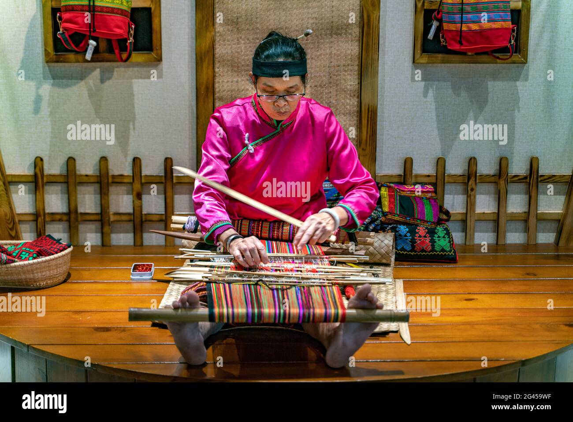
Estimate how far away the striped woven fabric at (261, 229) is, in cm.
328.7
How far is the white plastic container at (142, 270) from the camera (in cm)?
389.1
